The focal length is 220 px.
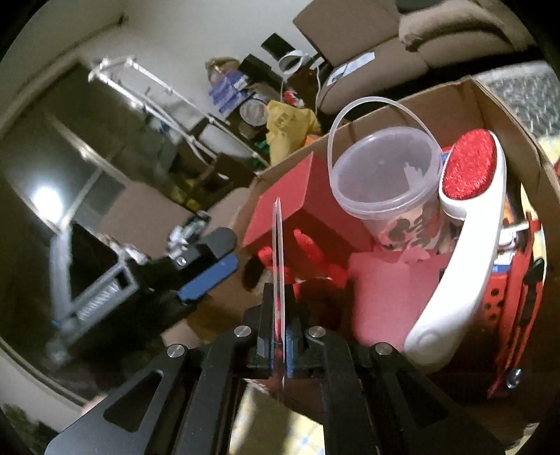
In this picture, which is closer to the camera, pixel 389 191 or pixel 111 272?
pixel 111 272

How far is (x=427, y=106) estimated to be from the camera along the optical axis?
0.456 ft

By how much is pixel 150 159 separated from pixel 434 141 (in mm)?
1645

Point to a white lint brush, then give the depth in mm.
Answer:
[455,280], 72 mm

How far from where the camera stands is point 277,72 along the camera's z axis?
1398 mm

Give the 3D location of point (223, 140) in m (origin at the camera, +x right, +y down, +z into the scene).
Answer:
(-0.391, -0.700, 1.507)

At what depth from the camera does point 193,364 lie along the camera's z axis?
0.211ft

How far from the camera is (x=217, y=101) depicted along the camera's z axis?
150.7 centimetres

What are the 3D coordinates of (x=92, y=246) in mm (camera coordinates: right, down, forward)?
(-160, 13, 139)

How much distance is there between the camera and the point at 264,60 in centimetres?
133.9

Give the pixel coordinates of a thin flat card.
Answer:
[278,238]

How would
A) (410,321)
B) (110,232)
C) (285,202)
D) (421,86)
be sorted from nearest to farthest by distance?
(410,321), (285,202), (421,86), (110,232)

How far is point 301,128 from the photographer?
922 mm

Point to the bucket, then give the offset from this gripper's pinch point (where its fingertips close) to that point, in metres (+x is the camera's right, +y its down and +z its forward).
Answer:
[385,175], offset (0.105, -0.091, 0.053)

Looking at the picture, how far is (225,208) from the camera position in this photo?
0.848m

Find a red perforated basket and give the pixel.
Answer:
(508, 298)

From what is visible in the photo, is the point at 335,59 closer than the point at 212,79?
Yes

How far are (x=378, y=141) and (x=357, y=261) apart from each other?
4.96 inches

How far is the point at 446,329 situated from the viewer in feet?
0.205

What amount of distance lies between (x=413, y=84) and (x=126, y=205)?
1584 mm

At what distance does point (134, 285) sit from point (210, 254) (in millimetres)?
53
